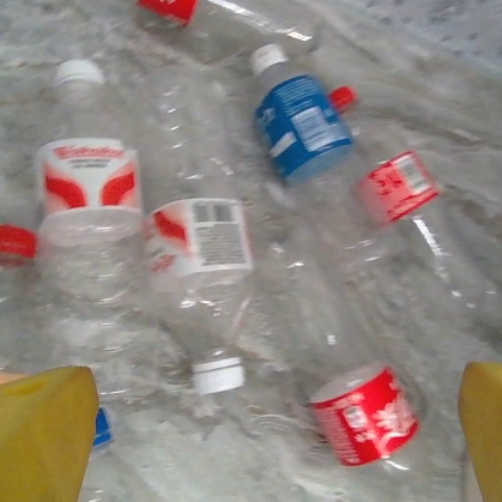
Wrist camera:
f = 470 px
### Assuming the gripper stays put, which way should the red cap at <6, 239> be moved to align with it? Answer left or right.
right

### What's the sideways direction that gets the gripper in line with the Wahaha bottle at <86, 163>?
left

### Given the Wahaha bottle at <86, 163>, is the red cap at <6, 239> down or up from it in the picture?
down

